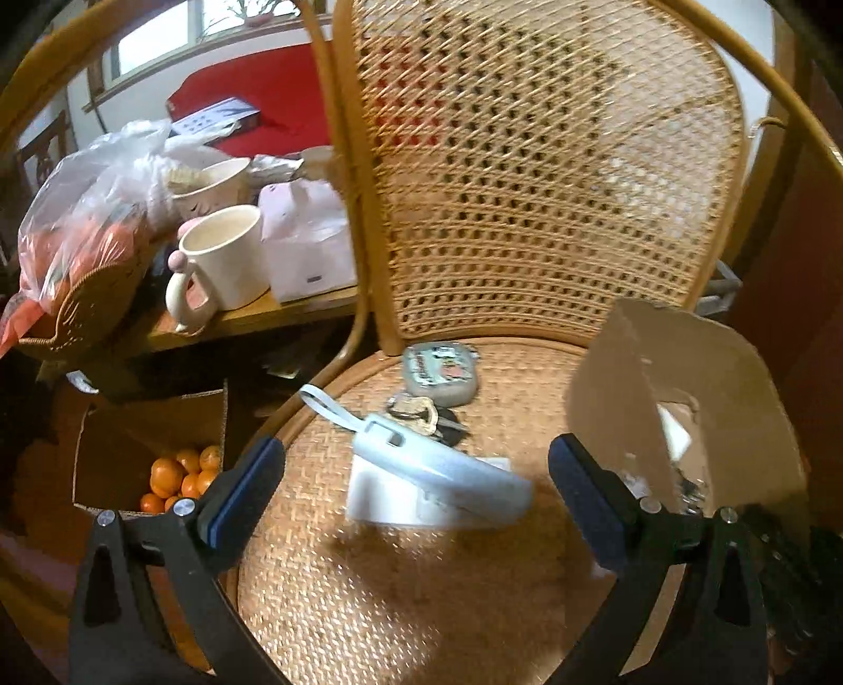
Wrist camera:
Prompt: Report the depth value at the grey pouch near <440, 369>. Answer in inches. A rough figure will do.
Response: 10 in.

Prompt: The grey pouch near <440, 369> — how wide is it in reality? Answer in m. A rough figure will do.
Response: 0.06 m.

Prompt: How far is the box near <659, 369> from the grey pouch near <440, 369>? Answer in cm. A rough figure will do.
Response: 20 cm.

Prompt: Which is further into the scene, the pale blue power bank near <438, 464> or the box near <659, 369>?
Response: The box.

